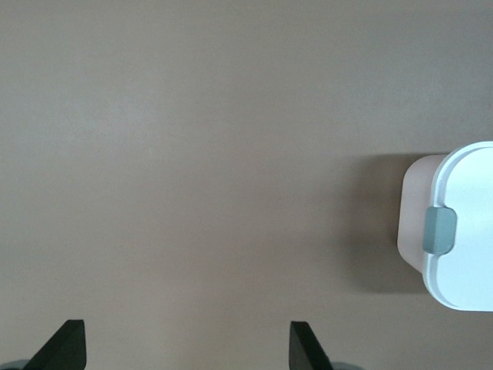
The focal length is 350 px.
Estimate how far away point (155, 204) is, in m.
0.630
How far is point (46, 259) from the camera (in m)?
0.652
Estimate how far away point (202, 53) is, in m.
0.586
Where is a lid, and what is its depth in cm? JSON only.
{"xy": [458, 241], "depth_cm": 47.0}
